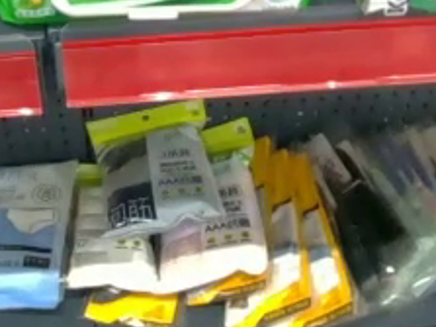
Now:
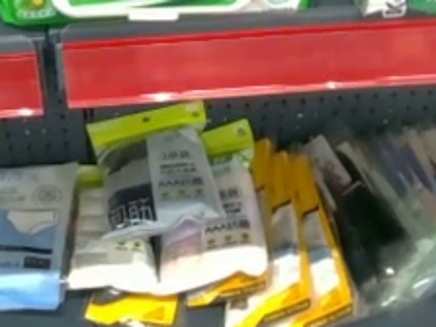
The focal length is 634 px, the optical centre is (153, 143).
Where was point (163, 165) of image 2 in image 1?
[162, 163]
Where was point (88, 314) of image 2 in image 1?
[88, 313]
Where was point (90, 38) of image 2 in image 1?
[90, 37]
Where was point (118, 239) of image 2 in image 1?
[117, 238]
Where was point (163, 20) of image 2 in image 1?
[163, 19]
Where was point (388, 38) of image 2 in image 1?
[389, 36]
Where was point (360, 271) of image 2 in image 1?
[360, 269]
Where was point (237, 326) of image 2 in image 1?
[237, 324]
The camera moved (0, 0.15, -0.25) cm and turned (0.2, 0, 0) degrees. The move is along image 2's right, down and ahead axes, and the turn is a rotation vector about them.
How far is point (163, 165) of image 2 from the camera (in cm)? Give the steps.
In image 1: (162, 163)
Lens distortion: small
With the camera's turn undone = (162, 163) rotated by (-0.2, 0, 0) degrees = (162, 165)
Shift in x = 162 − 163 = -1 px, too small to triangulate
Estimated depth ≈ 75.6 cm
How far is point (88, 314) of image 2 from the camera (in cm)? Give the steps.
In image 1: (88, 313)
Lens distortion: small
With the camera's turn undone = (88, 313) rotated by (-0.2, 0, 0) degrees = (88, 315)
Shift in y = 315 − 314 = 1 px, too small to triangulate
Estimated depth ≈ 71.2 cm
